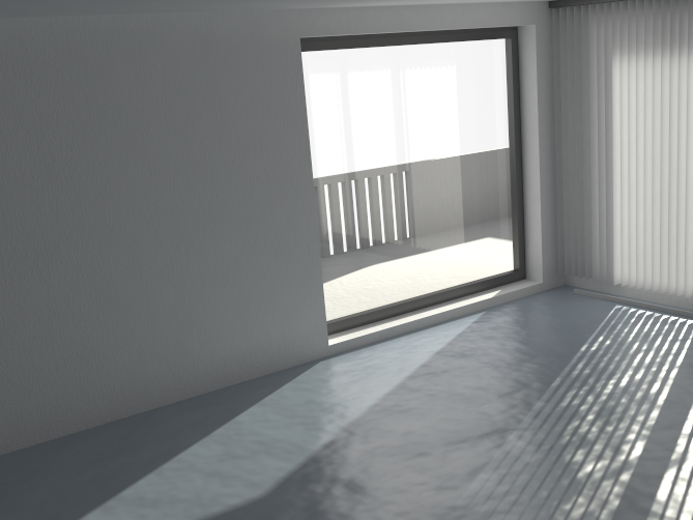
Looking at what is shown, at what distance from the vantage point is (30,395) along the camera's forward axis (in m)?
7.26

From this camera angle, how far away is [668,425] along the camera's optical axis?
658 cm

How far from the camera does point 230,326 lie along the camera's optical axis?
820 centimetres

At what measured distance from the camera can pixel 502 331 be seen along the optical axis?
30.0ft

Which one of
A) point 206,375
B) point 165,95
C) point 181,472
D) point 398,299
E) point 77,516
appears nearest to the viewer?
point 77,516

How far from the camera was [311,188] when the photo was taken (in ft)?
27.9

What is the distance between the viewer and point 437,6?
909cm

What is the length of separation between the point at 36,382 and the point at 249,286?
1.96 m

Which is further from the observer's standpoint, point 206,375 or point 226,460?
point 206,375

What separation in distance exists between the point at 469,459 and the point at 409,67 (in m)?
4.54

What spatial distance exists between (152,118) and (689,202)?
519 cm

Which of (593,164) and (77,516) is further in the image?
(593,164)

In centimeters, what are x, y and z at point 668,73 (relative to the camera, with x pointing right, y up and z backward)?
(318, 185, -899)

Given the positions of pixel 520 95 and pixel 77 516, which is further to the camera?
pixel 520 95

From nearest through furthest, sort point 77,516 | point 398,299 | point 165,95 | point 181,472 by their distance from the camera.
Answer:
point 77,516, point 181,472, point 165,95, point 398,299

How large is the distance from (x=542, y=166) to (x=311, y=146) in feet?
9.46

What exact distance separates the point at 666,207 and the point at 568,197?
51.3 inches

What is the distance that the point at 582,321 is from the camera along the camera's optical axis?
364 inches

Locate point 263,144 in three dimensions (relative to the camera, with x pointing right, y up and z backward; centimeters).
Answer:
(-72, 101, -816)

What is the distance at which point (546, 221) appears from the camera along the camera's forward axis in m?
10.4

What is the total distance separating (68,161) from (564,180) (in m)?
5.46

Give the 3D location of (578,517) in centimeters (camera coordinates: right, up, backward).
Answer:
(140, -155, -541)

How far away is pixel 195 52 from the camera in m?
7.70
